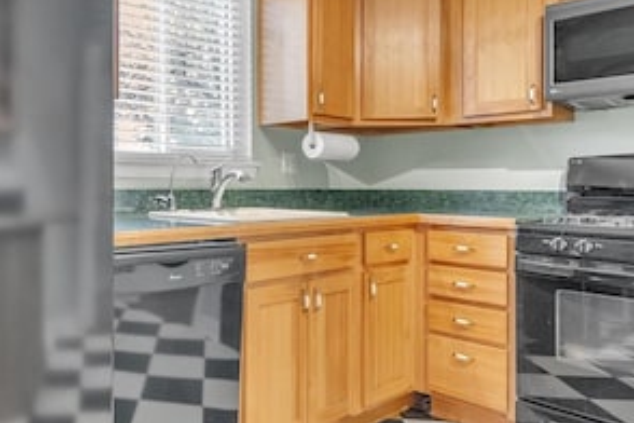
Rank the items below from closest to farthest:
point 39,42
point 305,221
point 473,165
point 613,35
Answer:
1. point 39,42
2. point 305,221
3. point 613,35
4. point 473,165

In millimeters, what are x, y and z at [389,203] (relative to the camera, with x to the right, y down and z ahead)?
(373, -46, 3765)

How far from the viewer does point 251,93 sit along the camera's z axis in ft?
10.5

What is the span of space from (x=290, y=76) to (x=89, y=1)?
6.15ft

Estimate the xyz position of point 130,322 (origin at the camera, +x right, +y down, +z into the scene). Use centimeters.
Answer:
(-50, 30, 166)

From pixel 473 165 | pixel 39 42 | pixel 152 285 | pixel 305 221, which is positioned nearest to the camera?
pixel 39 42

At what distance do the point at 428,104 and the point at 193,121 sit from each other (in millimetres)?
1178

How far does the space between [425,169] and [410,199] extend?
0.60 ft

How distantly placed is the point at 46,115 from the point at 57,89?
0.20 ft

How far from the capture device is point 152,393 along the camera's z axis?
5.65ft

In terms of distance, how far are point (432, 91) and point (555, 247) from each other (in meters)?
1.04

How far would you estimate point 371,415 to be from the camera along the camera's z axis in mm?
2920

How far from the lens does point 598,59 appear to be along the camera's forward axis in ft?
9.42

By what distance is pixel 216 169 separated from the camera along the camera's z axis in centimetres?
279

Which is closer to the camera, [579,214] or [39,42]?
[39,42]

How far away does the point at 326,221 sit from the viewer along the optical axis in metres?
2.50

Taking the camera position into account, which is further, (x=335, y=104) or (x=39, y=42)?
(x=335, y=104)

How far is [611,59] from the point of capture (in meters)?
2.85

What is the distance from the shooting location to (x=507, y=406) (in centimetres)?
282

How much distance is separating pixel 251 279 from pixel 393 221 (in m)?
0.96

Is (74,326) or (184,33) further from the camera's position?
(184,33)

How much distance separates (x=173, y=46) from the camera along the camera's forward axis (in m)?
2.83

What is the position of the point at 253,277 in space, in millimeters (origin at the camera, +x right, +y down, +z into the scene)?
(-221, 219, 2144)
